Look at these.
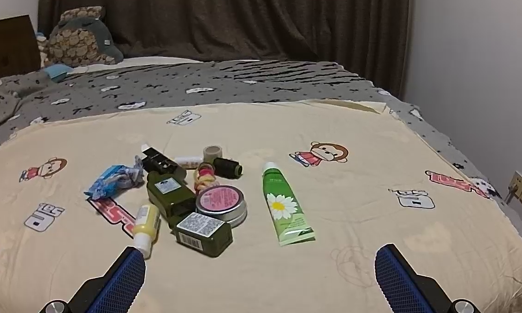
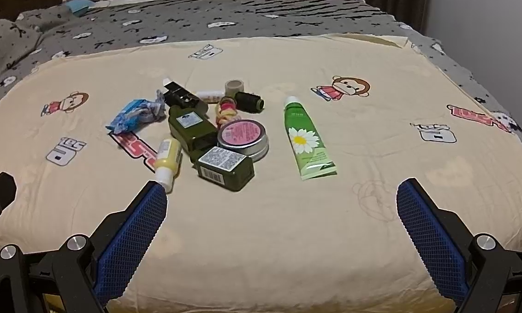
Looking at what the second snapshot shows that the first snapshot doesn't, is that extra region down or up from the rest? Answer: down
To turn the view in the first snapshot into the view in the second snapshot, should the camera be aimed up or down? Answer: down
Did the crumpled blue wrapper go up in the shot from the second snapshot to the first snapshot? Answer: no
